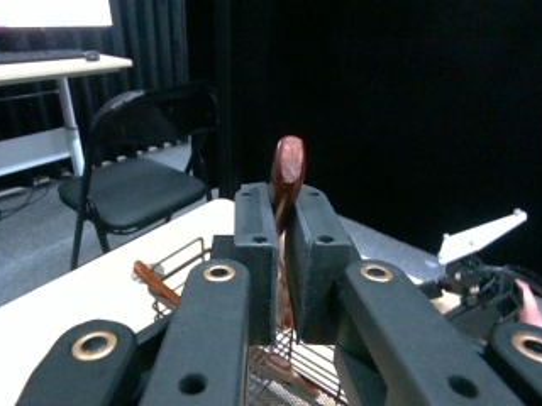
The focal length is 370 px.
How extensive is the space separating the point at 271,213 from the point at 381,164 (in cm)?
126.1

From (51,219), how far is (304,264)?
1965mm

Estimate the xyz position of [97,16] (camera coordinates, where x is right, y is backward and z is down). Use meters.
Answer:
(-0.896, -1.821, -0.967)

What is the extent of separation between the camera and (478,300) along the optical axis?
39.2 cm

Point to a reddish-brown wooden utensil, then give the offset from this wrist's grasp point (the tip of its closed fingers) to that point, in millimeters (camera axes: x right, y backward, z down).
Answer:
[287, 173], offset (3, 19, -15)

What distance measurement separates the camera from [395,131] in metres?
1.22

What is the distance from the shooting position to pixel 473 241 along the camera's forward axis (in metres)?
0.40

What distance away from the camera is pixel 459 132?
3.633 feet

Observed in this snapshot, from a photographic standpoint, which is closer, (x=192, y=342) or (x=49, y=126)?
(x=192, y=342)

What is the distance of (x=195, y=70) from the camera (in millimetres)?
1424

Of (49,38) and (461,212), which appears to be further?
(49,38)

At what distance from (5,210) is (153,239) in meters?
1.62

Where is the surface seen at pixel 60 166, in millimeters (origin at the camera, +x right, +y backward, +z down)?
(-1228, -2044, -212)

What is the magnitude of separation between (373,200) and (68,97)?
142.8cm

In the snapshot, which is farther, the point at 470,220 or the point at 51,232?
the point at 51,232

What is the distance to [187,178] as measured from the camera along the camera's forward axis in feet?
3.89

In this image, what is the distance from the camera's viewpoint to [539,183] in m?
1.03

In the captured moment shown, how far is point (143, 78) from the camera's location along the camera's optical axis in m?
2.21
